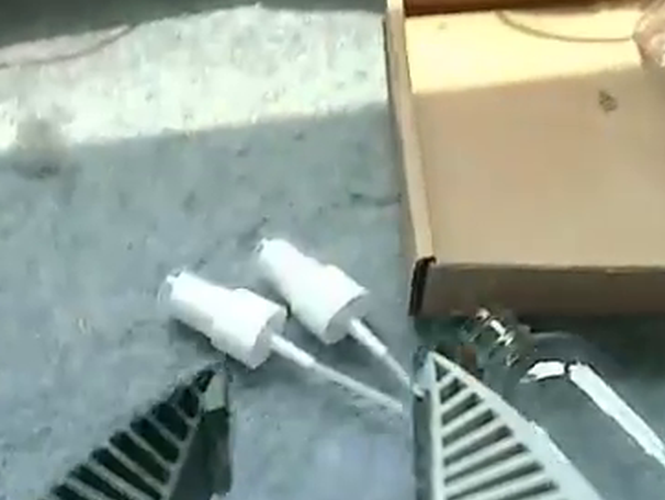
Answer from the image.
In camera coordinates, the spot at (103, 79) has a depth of 0.352m.
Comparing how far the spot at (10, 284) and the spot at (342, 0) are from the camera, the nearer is the spot at (10, 284).
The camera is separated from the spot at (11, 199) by 0.322m.
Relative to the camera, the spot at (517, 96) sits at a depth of 0.337m.
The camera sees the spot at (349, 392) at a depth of 0.280m.
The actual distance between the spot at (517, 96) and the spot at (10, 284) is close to 0.210m.
